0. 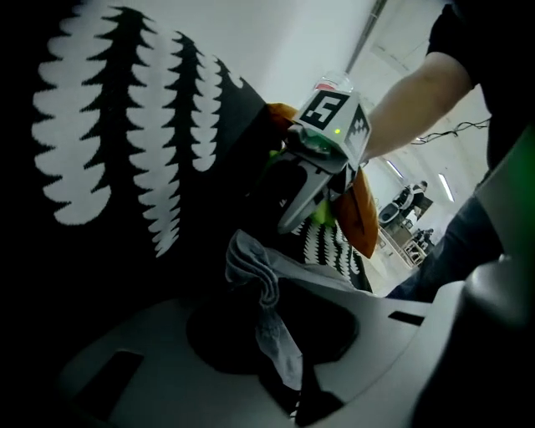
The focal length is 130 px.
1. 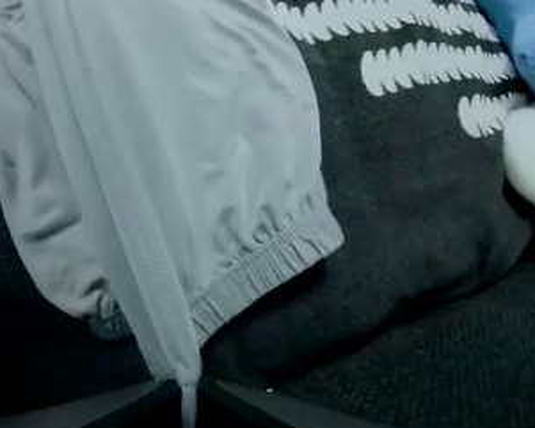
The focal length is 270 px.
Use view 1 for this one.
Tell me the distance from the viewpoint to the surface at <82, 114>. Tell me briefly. Roughly 0.110 m from the viewpoint.
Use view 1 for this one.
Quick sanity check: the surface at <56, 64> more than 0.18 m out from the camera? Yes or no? no
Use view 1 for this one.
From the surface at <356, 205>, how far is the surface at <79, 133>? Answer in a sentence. They're about 0.194 m apart.
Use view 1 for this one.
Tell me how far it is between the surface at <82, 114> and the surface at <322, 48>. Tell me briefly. Best guess: 0.207 m.
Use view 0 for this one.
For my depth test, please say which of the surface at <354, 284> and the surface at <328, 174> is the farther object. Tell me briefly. The surface at <354, 284>, I'd say.
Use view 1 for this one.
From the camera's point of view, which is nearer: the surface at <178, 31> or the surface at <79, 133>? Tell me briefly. Should be the surface at <79, 133>.
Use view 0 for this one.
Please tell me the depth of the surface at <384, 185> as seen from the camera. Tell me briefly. Roughly 2.927 m from the viewpoint.
